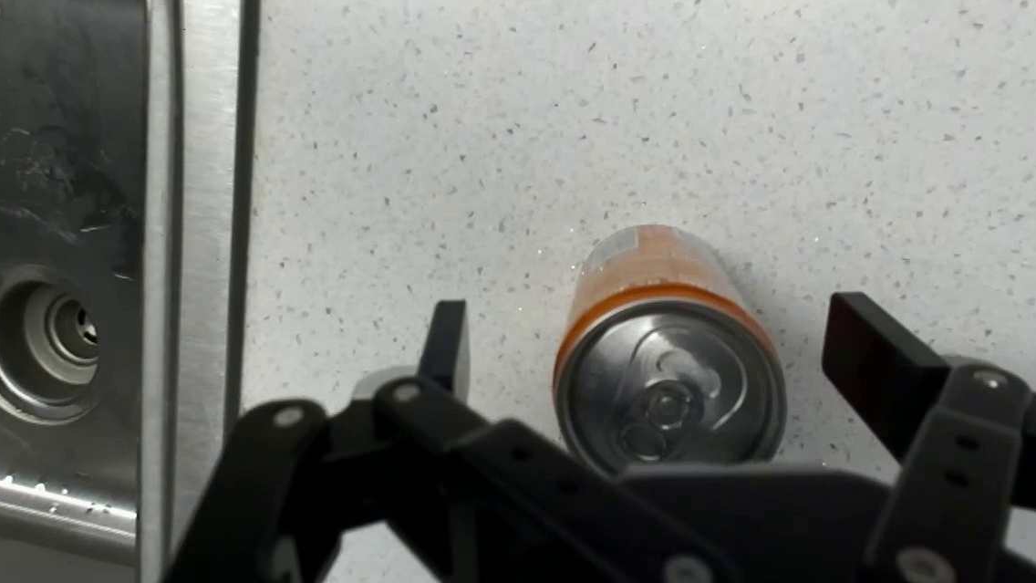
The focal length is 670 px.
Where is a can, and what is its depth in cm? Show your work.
Location: (668, 374)
Opposite edges: (558, 355), (767, 336)
Apparent size = √((767 - 558)² + (355 - 336)²) = 210 px
Actual size ≈ 4.9 cm
Distance from the camera = focal length · actual size / apparent size = 670 · 4.9 / 210 = 15.6 cm
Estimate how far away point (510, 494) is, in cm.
8.5
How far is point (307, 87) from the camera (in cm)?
26.5
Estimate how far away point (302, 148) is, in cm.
27.0
